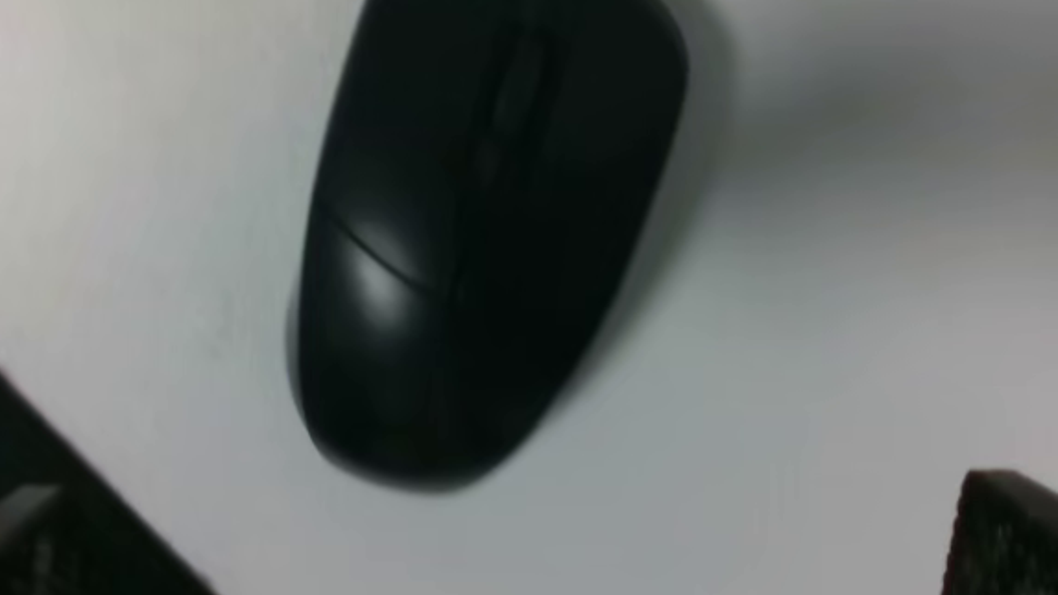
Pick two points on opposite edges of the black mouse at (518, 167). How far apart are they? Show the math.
Actual size ≈ 5.6 cm
Opposite edges: (333, 111), (647, 207)
Apparent size = √((647 − 333)² + (207 − 111)²) = 328 px
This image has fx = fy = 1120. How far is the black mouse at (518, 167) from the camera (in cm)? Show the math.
Distance = focal length × actual size / apparent size = 1120 × 5.6 / 328 = 19.1 cm
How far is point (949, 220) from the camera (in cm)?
22.1
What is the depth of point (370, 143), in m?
0.19
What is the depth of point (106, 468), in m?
0.25
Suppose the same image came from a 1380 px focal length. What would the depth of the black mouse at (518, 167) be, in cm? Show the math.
Distance = focal length × actual size / apparent size = 1380 × 5.6 / 328 = 23.6 cm
